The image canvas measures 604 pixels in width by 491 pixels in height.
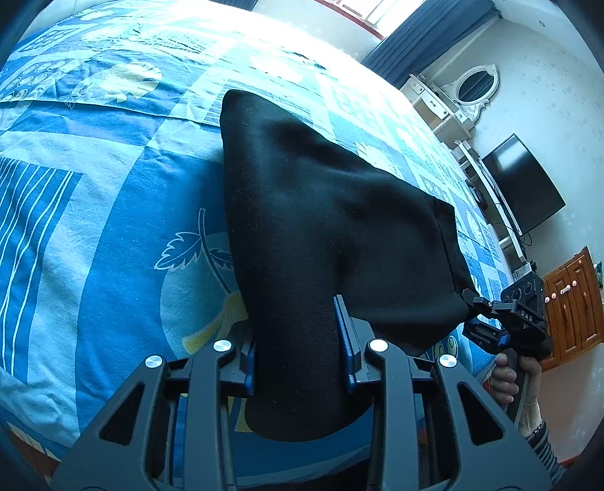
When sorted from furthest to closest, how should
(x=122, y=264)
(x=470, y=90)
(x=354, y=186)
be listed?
(x=470, y=90) > (x=354, y=186) > (x=122, y=264)

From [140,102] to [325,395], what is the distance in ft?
0.968

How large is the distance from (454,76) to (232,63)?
3.388 m

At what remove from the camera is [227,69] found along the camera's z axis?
286 mm

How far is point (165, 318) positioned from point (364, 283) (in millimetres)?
125

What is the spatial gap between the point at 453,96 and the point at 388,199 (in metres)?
3.110

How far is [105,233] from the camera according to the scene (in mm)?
109

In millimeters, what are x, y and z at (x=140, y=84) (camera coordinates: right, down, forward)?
(-196, -194, 181)

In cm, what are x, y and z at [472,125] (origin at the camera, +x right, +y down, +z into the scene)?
(189.4, -130.2, 179.9)

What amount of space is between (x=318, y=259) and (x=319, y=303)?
24 millimetres

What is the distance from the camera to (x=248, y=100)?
0.166m

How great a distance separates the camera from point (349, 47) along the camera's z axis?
2100 millimetres

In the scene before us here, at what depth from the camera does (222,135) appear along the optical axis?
0.152m

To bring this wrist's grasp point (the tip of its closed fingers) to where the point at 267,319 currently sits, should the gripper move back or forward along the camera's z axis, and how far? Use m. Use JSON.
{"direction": "back", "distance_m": 0.040}

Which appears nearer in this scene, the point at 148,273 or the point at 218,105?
the point at 148,273

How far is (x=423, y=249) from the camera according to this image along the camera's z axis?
204 mm

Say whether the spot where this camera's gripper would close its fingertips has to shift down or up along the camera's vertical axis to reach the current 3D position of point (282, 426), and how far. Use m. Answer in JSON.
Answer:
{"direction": "down", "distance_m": 0.039}

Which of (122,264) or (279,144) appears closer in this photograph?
(122,264)

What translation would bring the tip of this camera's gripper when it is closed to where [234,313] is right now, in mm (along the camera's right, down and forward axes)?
(-41, 8, 4)

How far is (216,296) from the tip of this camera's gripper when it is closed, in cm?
5.2

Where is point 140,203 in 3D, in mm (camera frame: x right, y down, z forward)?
(-112, -28, 132)

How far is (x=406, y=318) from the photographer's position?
0.153 m

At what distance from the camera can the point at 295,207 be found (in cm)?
12.6

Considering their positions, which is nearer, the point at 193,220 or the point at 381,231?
the point at 193,220

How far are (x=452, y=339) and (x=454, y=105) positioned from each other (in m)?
2.883

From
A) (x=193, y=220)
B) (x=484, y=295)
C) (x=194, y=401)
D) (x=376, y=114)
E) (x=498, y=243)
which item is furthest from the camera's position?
(x=498, y=243)

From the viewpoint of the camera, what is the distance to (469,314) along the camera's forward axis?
0.204 m
